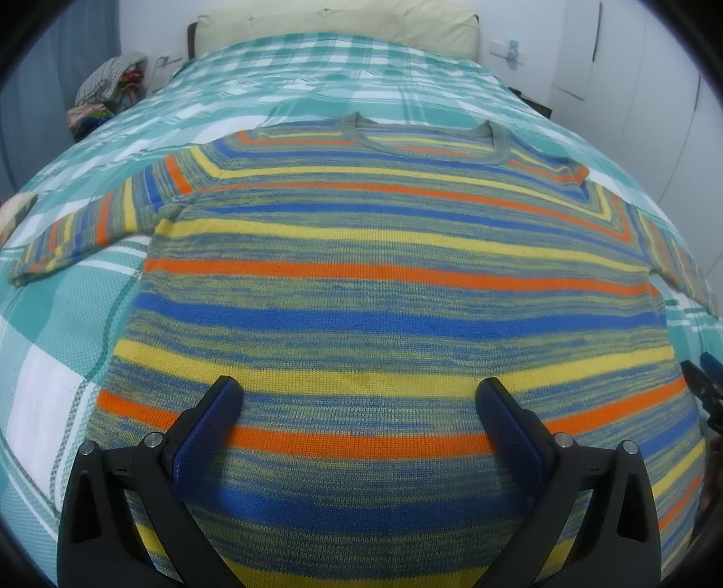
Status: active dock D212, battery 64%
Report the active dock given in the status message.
The active dock is D212.
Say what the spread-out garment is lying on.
A checked bedspread
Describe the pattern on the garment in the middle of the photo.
It has horizontal blue, yellow and orange stripes over a mottled blue and olive knit.
Quick one: the point at [556, 392] or the point at [275, 124], which is farther out from the camera? Use a full sentence.
For the point at [275, 124] versus the point at [556, 392], the deeper object is the point at [275, 124].
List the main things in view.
Sweater, bedspread, pale headboard or cushion, pile of fabric, curtain, white cabinets, gripper jaws
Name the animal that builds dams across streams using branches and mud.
The beaver
